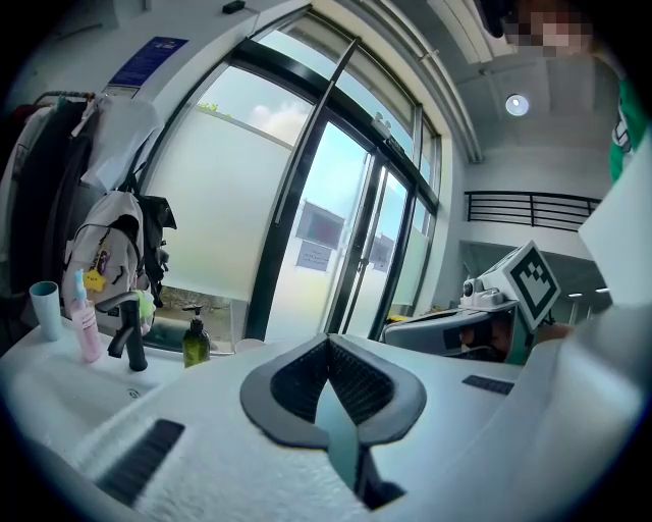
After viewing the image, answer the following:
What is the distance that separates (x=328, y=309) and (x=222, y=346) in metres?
1.02

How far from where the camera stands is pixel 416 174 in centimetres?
181.3

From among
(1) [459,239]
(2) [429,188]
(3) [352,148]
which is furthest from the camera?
(1) [459,239]

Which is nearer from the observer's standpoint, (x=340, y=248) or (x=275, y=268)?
(x=275, y=268)

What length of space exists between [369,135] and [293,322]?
6.660ft

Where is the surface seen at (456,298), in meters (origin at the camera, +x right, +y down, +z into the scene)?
(3.365, 1.001, 3.147)

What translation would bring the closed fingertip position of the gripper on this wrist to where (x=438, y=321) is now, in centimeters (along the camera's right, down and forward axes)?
(9.6, 0.4, 0.6)

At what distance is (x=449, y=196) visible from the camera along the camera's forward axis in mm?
2216

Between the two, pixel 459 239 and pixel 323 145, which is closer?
pixel 323 145

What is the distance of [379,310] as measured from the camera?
1899 mm

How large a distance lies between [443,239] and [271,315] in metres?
2.80

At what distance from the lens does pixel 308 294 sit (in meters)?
1.32

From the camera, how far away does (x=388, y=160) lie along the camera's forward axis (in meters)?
1.55

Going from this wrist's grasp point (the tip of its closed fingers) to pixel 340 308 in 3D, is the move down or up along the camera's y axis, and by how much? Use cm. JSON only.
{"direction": "down", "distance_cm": 43.9}

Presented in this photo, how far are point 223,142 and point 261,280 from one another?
1014 mm

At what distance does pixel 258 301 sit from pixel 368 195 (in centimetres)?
138.2

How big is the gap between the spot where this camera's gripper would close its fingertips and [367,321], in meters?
1.94

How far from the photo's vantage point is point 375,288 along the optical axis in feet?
5.86

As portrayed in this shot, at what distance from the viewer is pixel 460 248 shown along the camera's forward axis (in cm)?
283.1

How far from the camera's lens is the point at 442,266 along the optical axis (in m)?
2.24

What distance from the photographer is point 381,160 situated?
149.9cm

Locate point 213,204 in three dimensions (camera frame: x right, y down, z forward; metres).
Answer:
(-0.725, -0.356, 0.844)

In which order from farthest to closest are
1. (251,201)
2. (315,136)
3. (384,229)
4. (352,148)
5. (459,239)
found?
(459,239), (384,229), (352,148), (315,136), (251,201)

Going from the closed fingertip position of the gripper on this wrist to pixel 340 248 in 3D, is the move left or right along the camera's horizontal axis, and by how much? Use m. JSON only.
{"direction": "right", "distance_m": 0.141}

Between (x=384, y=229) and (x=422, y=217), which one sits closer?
(x=384, y=229)

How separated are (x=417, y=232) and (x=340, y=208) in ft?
4.98

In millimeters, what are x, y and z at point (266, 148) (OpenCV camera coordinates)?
(-428, -814, 947)
